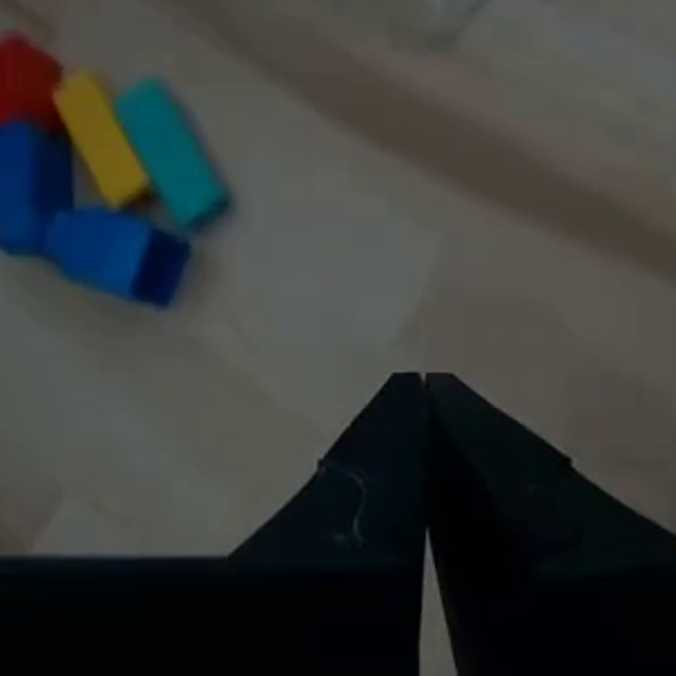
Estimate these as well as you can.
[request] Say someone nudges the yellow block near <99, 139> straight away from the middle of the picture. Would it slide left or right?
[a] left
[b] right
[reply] [a]
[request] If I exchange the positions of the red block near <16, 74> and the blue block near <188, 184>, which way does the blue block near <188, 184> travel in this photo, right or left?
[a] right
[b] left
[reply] [b]
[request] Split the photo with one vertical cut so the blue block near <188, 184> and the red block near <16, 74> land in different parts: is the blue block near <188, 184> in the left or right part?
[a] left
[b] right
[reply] [b]
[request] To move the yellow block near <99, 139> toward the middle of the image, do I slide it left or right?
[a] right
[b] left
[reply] [a]
